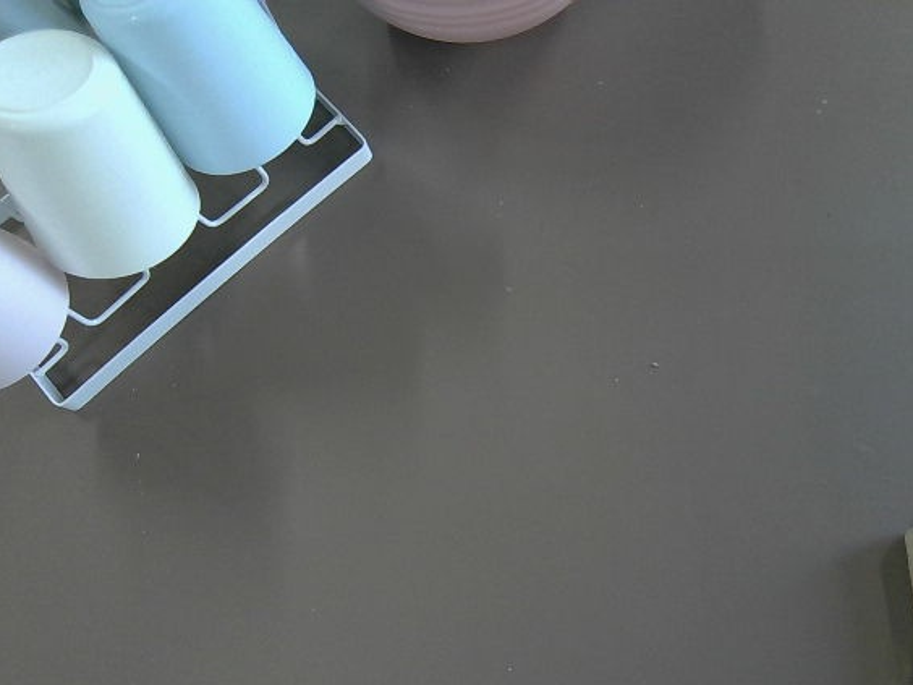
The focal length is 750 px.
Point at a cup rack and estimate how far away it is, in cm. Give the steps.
Pixel: (138, 308)
Endpoints: (34, 378), (342, 115)
Size in the image = sqrt((342 - 34)^2 + (378 - 115)^2) = 405 px
Physical size: about 22.6 cm
Distance from the camera = focal length * physical size / size in the image = 750 * 22.6 / 405 = 41.9 cm
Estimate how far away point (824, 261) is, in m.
0.41
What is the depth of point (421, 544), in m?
0.39
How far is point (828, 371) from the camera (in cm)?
39.2
